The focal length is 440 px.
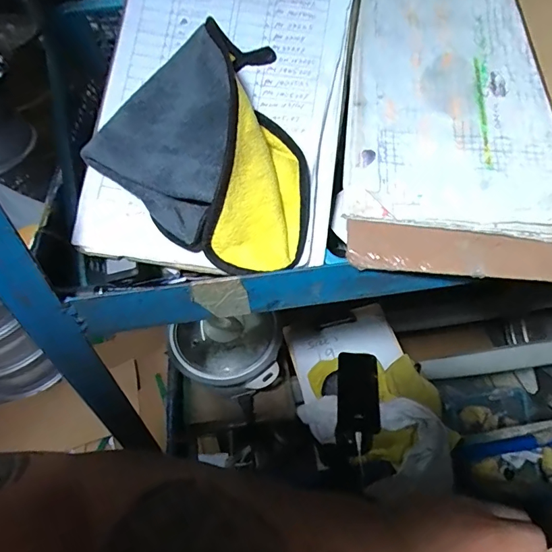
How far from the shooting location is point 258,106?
1.339 ft

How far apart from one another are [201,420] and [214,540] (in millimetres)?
559

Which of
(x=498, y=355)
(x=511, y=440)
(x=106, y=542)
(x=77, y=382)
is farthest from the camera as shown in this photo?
(x=498, y=355)

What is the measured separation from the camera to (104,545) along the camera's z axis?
12.30 inches

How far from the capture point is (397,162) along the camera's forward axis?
0.392m

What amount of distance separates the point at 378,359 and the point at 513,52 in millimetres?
655

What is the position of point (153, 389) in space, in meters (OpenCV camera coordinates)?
(-0.469, 0.435, 1.681)

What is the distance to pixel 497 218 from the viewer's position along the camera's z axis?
0.376 metres

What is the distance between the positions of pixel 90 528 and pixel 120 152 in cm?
28.3

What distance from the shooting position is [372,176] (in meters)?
0.385

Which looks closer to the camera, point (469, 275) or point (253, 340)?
point (469, 275)

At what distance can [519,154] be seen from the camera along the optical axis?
400 millimetres

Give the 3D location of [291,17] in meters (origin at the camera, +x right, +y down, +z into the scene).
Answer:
(0.015, -0.248, 0.422)

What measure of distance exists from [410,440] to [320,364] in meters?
0.222

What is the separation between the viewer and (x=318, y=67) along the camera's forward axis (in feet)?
1.357

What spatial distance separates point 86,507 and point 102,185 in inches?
9.99

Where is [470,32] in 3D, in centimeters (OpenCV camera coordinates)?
(19.5, -24.4, 44.1)

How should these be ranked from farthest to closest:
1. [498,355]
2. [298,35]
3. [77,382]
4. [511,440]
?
[498,355], [511,440], [77,382], [298,35]

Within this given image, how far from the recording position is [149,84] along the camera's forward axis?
15.13 inches

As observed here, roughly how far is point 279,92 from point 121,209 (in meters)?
0.179

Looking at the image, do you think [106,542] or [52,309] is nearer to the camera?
[106,542]

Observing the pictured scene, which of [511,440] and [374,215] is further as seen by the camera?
[511,440]

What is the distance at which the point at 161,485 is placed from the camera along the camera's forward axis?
1.089 feet
